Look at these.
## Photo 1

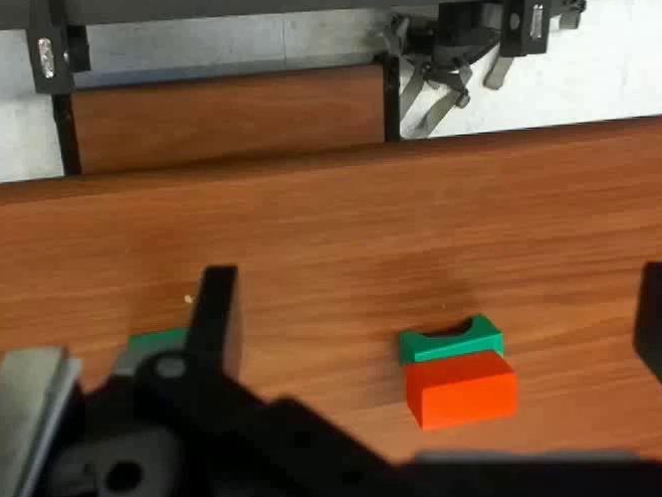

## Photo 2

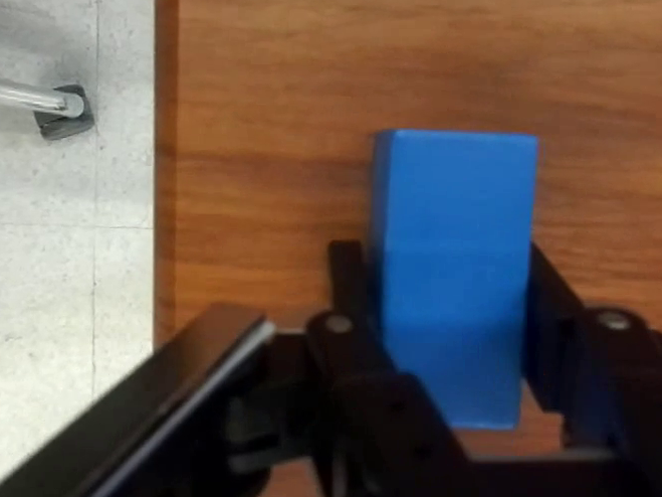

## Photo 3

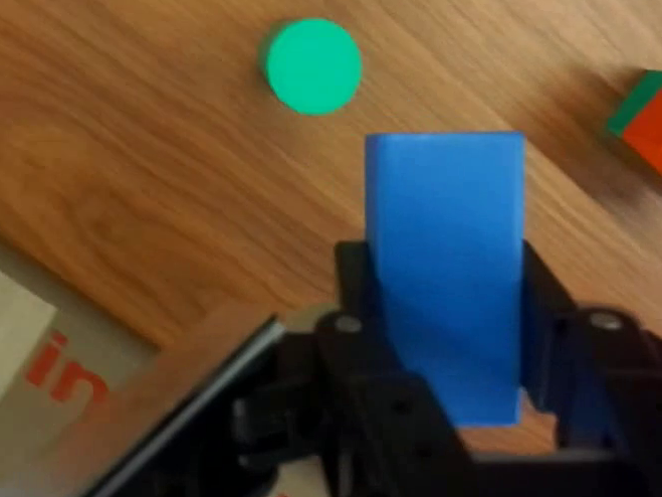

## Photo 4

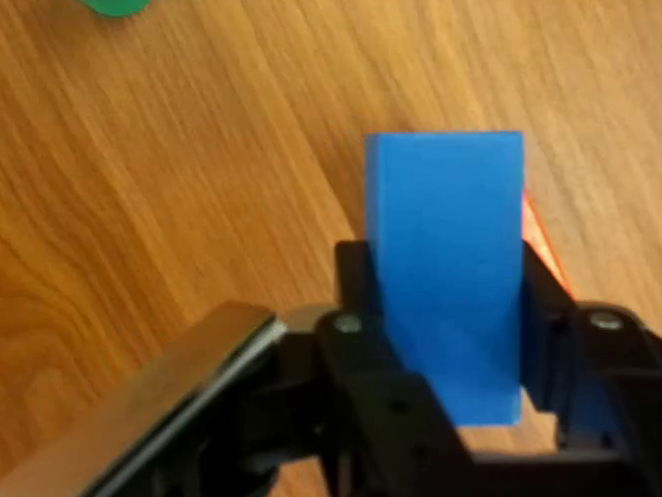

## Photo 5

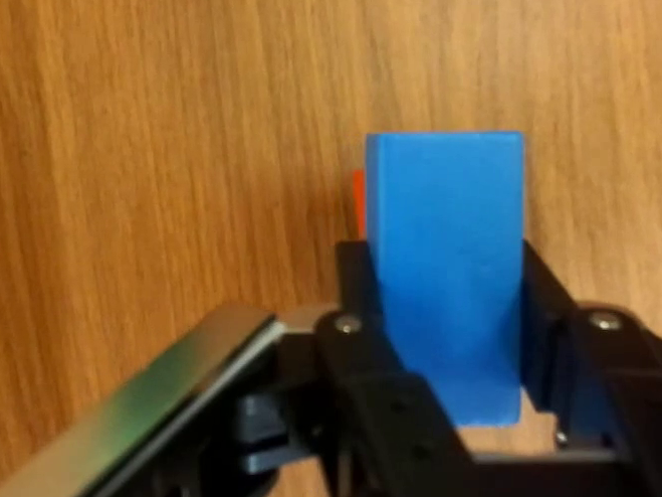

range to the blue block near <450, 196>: 15.2cm
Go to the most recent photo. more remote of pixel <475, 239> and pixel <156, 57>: Pixel <156, 57>
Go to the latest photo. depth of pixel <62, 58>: 24.4cm
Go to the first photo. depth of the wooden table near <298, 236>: 45.8cm
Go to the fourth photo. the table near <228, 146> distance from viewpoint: 28.5cm
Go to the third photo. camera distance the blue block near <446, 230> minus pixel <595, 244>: -18.4cm
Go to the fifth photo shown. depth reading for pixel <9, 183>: 24.6cm
